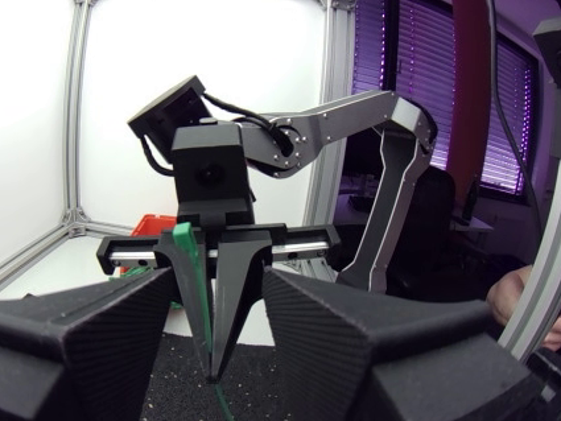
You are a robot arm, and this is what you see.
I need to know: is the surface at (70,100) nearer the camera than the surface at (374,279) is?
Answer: no
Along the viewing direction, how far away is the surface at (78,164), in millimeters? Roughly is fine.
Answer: approximately 728 mm
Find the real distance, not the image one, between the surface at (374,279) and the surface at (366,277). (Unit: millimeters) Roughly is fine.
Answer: approximately 12 mm
